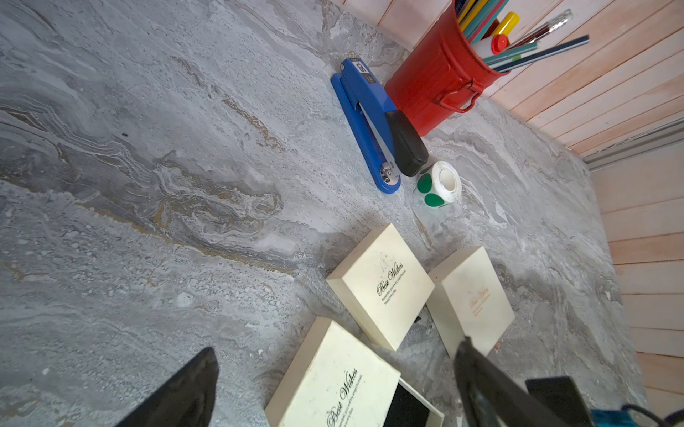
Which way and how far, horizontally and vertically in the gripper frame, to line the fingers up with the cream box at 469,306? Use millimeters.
The alignment correction needed for the cream box at 469,306 in the gripper's frame is 145 mm to the right and 109 mm down.
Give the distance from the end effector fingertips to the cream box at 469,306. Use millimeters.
Something like 223 mm.
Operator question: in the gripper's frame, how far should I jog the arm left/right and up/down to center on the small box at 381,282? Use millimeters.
Move 42 mm to the right and 60 mm down.
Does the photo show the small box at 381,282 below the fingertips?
No.
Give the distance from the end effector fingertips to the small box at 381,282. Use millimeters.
Something like 130 mm.
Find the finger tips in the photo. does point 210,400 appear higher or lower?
Point 210,400 is lower in the photo.
